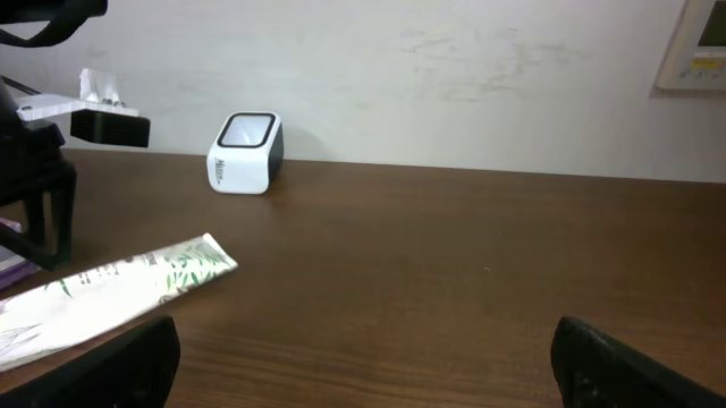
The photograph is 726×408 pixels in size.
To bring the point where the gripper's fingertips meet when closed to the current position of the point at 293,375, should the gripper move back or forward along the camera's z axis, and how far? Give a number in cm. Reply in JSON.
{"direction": "forward", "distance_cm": 18.1}

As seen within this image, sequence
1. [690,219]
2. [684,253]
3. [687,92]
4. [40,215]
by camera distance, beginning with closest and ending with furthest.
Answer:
[40,215] → [684,253] → [690,219] → [687,92]

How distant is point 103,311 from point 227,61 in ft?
1.389

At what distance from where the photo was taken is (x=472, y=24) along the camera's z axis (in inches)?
20.11

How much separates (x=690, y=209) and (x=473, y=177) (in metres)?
0.290

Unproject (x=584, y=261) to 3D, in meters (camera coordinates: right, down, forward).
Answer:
(0.245, 0.064, 0.399)

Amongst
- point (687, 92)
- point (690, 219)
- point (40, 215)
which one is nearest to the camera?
point (40, 215)

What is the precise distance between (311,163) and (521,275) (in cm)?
38.2

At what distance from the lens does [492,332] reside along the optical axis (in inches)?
12.30

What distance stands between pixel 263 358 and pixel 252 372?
1.4 centimetres

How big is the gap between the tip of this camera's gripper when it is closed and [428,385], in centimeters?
20.6

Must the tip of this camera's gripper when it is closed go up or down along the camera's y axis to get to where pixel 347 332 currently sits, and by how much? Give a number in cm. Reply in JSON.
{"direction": "down", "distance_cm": 7.5}

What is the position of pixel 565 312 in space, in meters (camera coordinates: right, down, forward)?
(0.187, 0.100, 0.333)

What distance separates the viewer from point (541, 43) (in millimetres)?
509

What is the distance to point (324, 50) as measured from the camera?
0.555 metres

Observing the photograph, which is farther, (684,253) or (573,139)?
(573,139)

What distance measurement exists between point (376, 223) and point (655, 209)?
387 mm

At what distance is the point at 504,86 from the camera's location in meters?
0.544

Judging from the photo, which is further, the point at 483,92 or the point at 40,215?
the point at 483,92

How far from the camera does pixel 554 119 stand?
55.6 cm

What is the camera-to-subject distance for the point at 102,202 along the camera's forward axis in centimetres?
51.4

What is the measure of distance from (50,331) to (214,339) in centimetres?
12.3

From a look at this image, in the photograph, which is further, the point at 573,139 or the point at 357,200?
the point at 573,139

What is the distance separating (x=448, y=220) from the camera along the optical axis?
47.1cm

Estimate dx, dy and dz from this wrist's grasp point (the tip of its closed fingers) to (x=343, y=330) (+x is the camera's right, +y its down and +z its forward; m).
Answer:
(-0.014, 0.074, 0.220)

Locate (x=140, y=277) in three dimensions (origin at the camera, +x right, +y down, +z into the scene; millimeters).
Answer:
(-191, 65, 319)

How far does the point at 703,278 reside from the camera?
0.376 metres
